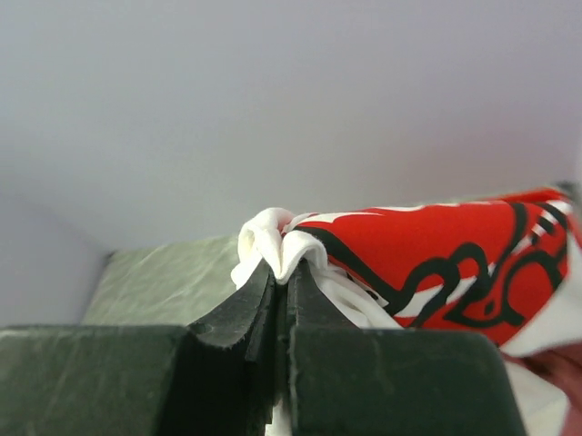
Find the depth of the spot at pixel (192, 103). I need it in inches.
Looking through the camera, the spot at pixel (192, 103) is about 23.2 inches away.

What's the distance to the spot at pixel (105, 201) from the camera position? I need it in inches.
Looking through the camera, the spot at pixel (105, 201) is about 33.7 inches away.

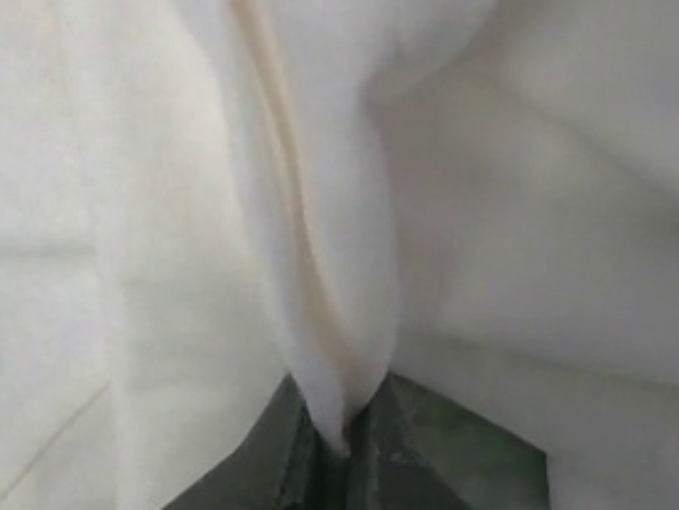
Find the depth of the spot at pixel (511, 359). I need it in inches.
Looking through the camera, the spot at pixel (511, 359) is about 5.8 inches away.

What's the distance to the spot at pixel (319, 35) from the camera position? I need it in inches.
Looking through the camera, the spot at pixel (319, 35) is about 4.3 inches away.

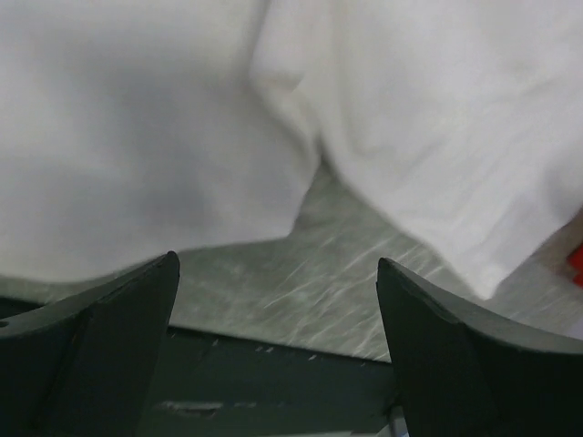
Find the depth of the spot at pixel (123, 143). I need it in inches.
Looking through the camera, the spot at pixel (123, 143) is about 6.3 inches away.

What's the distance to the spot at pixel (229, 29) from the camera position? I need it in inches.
Looking through the camera, the spot at pixel (229, 29) is about 5.9 inches away.

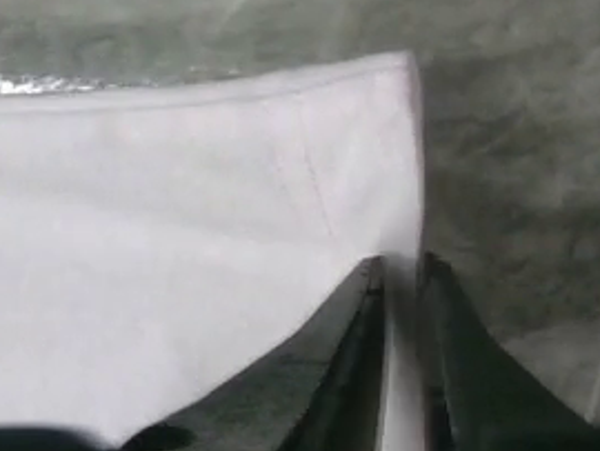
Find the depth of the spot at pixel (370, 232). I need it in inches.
Looking through the camera, the spot at pixel (370, 232) is about 7.0 inches away.

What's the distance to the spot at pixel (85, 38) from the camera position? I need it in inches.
Looking through the camera, the spot at pixel (85, 38) is about 7.7 inches away.

